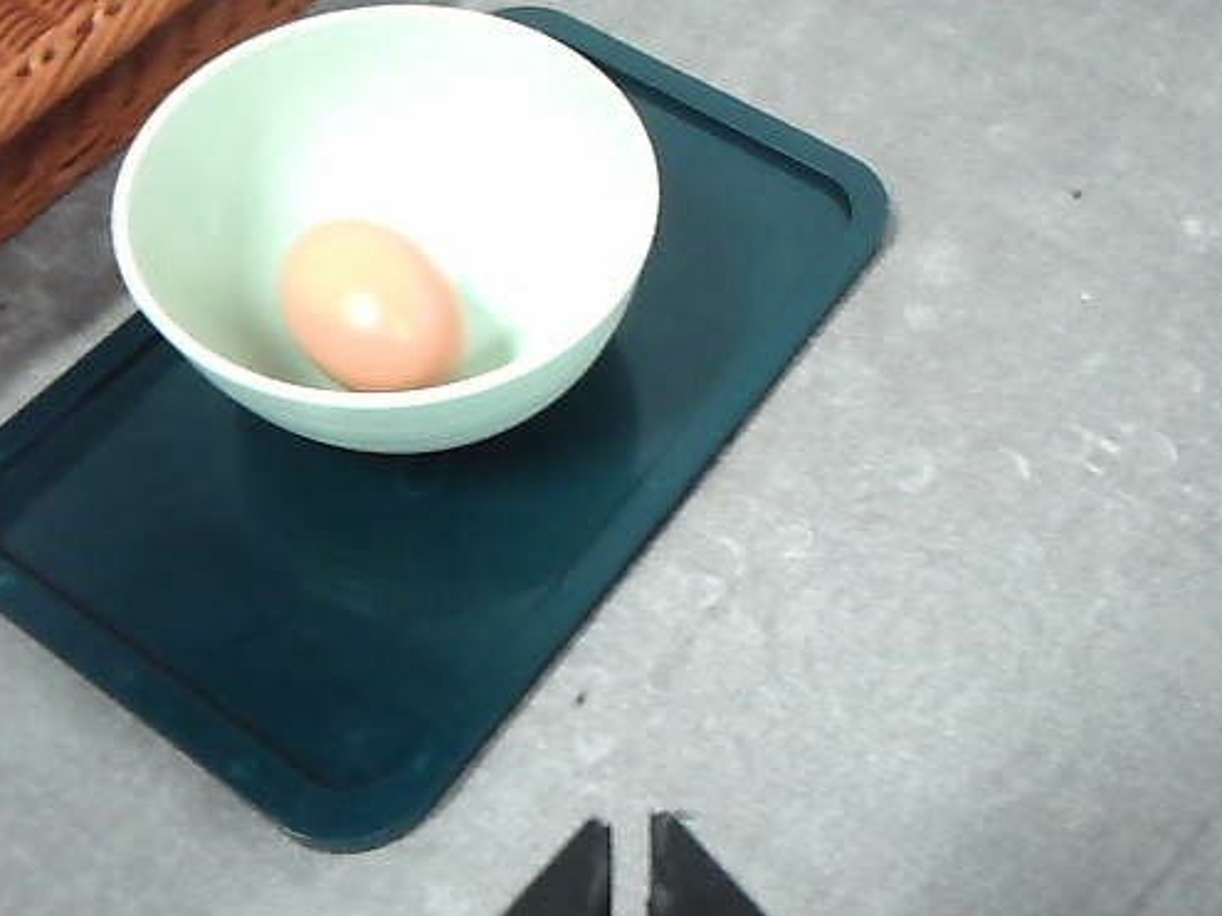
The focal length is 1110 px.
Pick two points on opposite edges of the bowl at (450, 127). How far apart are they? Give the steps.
Real size ~ 12.9 cm
Edges: (162, 105), (610, 330)
Apparent size = sqrt((610 - 162)**2 + (330 - 105)**2) = 501 px
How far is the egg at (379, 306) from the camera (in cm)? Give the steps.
Real size ~ 4.4 cm
Edges: (282, 306), (457, 306)
Apparent size = 457 - 282 = 175 px
Depth = focal length * real size / apparent size = 1110 * 4.4 / 175 = 27.9 cm
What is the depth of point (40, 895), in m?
0.262
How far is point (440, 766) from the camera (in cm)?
27.2
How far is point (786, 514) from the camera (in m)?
0.313
